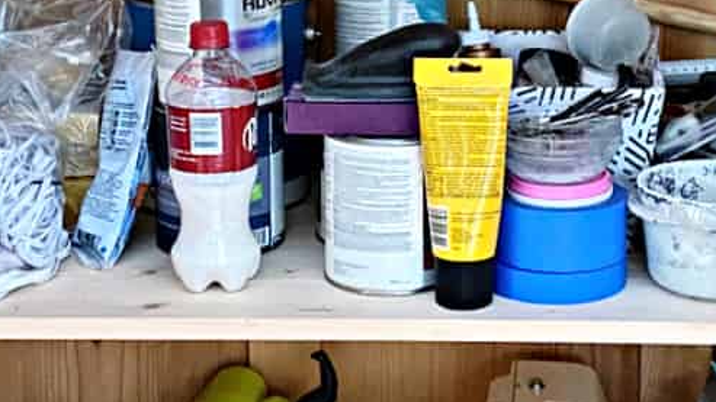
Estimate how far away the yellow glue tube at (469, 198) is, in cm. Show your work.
Edges: (462, 51), (462, 313)
Actual size ≈ 21.5 cm
Size in pixels = 313 - 51 = 262 px
Focal length ≈ 1770 px
Depth = focal length * actual size / size in pixels = 1770 * 21.5 / 262 = 145.2 cm
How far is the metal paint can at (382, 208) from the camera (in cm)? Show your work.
Edges: (375, 139), (375, 297)
Actual size ≈ 13.2 cm
Size in pixels = 297 - 139 = 158 px
Depth = focal length * actual size / size in pixels = 1770 * 13.2 / 158 = 147.9 cm
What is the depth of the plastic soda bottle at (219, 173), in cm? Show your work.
Edges: (208, 20), (215, 289)
Actual size ≈ 22.7 cm
Size in pixels = sqrt((215 - 208)^2 + (289 - 20)^2) = 269 px
Depth = focal length * actual size / size in pixels = 1770 * 22.7 / 269 = 149.4 cm
